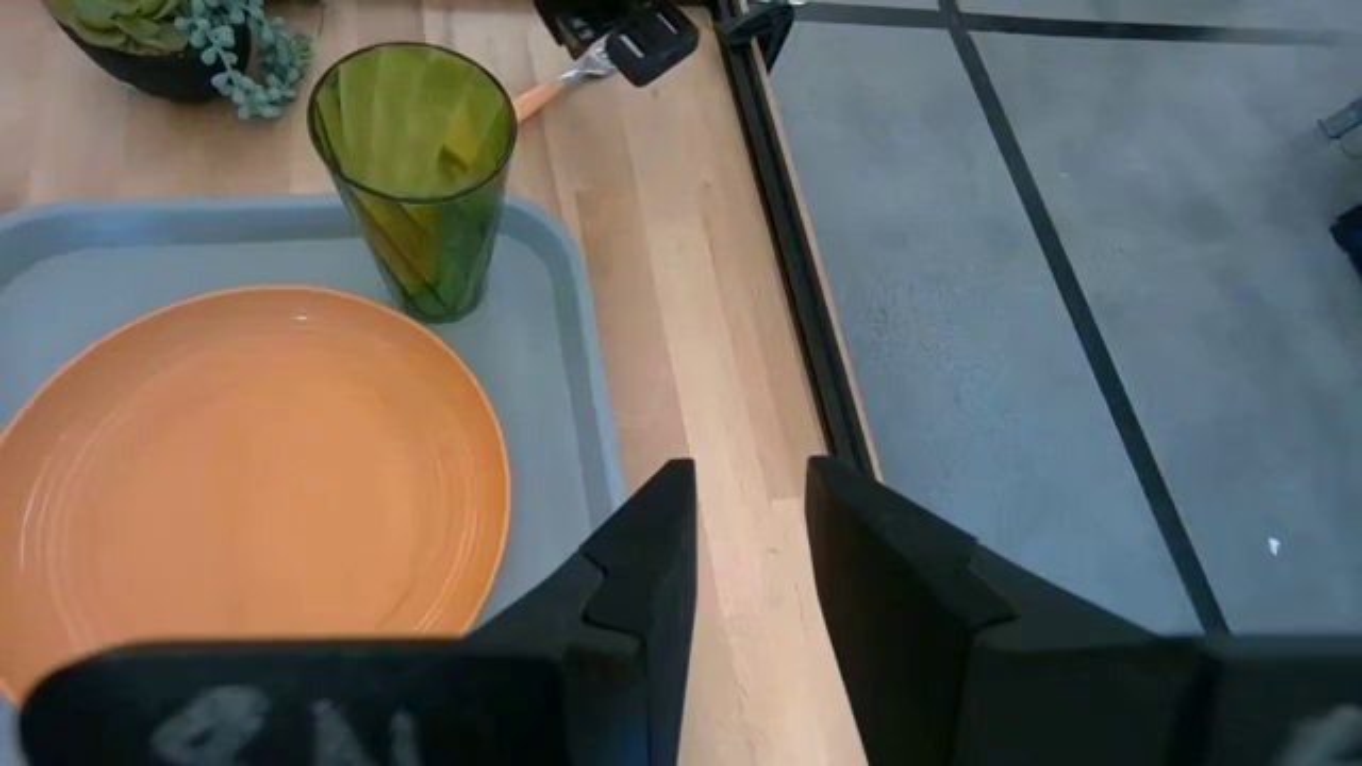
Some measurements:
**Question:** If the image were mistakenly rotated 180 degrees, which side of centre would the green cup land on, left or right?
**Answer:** right

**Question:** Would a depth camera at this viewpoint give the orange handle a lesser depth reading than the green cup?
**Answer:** no

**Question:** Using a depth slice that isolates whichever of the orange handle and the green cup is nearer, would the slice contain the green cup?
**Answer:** yes

